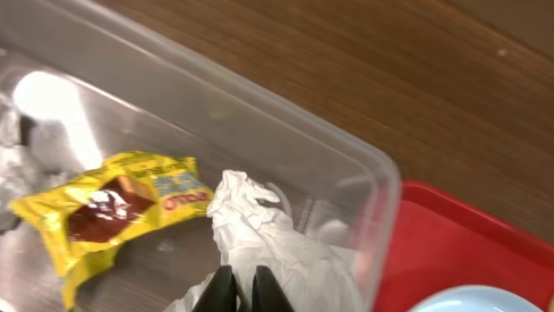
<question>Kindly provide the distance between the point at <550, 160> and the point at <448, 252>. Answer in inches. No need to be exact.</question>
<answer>6</answer>
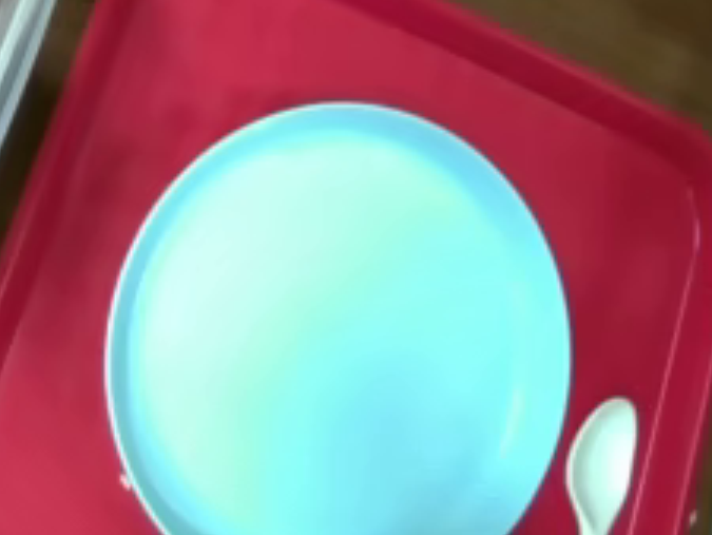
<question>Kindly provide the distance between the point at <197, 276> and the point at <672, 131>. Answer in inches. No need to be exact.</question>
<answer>9</answer>
